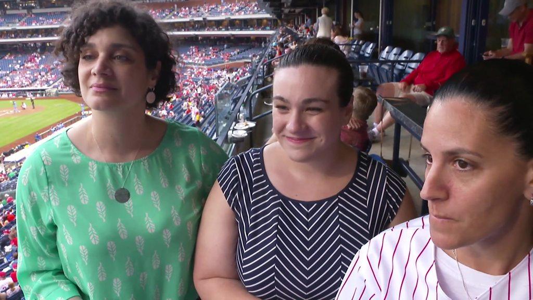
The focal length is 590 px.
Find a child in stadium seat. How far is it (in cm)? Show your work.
Location: (359, 119)
Endpoints: (354, 147), (366, 88)
Span in pixels = sqrt((366 - 354)^2 + (147 - 88)^2) = 60 px
Actual span ≈ 40.9 cm
Distance from the camera = focal length * actual span / span in pixels = 590 * 40.9 / 60 = 402.2 cm
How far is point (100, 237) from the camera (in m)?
2.416
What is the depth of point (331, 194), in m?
2.363
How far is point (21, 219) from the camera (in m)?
2.449
